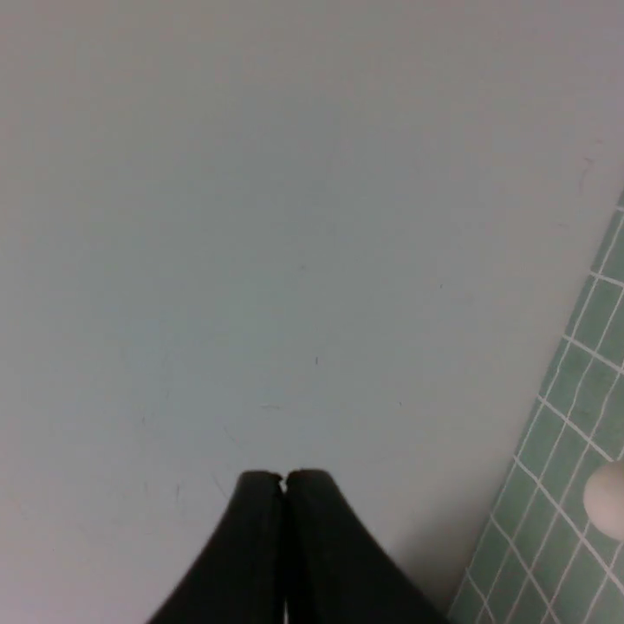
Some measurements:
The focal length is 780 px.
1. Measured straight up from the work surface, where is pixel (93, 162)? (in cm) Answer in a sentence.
It's 35.9 cm up.
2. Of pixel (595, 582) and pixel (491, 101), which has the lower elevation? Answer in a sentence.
Pixel (595, 582) is lower.
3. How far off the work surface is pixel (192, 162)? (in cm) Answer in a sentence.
Its height is 29.6 cm.
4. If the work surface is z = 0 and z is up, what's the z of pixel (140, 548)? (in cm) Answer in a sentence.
It's 24.5 cm up.
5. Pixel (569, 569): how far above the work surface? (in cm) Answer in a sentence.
Its height is 0.0 cm.
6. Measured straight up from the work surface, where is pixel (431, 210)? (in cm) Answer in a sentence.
Its height is 12.6 cm.
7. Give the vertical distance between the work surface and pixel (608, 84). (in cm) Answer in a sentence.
Its height is 3.9 cm.
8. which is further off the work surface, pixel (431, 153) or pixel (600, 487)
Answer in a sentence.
Pixel (431, 153) is higher.
